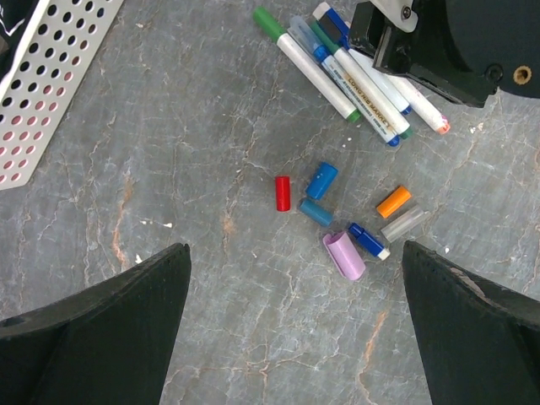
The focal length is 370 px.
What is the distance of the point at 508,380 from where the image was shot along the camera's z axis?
0.227ft

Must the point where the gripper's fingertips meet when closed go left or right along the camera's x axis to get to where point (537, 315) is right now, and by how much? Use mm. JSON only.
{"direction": "right", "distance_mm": 46}

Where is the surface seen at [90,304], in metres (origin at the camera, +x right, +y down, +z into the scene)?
(-0.042, 0.024, 0.089)

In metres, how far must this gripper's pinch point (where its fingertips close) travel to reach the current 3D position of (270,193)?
0.185

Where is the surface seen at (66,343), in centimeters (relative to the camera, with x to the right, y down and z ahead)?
(-3.9, 2.7, 7.3)

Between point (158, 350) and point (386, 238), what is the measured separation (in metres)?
0.241

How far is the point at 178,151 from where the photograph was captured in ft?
1.110

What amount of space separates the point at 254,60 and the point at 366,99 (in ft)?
0.335

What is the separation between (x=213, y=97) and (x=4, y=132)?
6.34 inches

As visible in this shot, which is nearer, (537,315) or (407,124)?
(537,315)

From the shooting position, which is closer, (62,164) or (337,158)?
(337,158)

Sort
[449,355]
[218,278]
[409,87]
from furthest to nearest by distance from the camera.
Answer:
1. [218,278]
2. [409,87]
3. [449,355]

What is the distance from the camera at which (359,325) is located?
33.8cm

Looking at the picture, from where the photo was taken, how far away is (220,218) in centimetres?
34.2

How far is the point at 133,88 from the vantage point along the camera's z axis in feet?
1.101

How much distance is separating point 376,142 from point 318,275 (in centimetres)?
13.2

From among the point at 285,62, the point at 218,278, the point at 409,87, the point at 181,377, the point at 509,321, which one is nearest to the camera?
the point at 509,321

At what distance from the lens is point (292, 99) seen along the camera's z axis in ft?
1.034

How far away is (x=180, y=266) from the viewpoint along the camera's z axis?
0.458ft

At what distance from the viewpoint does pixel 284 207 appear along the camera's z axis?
32.2cm

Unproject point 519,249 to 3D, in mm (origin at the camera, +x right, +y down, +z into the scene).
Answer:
(221, 42, 304)

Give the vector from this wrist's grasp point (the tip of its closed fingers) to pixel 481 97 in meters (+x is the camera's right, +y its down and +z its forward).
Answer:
(0.110, -0.079, 0.049)

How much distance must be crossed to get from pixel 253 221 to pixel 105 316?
9.92 inches

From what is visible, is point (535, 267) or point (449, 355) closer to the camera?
point (449, 355)

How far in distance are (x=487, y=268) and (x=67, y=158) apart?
399mm

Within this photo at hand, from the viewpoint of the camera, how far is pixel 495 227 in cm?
30.4

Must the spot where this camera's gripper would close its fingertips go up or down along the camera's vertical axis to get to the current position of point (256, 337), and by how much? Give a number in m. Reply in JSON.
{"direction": "down", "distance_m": 0.113}
